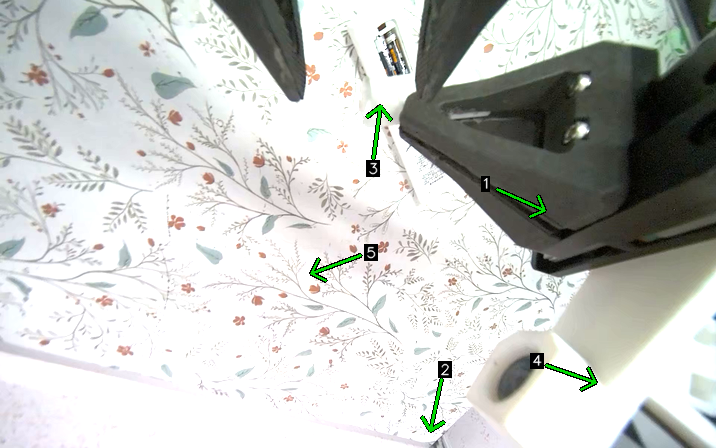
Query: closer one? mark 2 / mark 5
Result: Mark 5 is closer to the camera.
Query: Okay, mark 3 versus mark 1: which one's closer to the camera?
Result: The closer one is mark 1.
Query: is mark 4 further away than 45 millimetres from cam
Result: yes
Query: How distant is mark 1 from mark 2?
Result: Around 616 millimetres, point to point.
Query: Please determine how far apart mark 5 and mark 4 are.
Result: About 286 millimetres, straight-line.
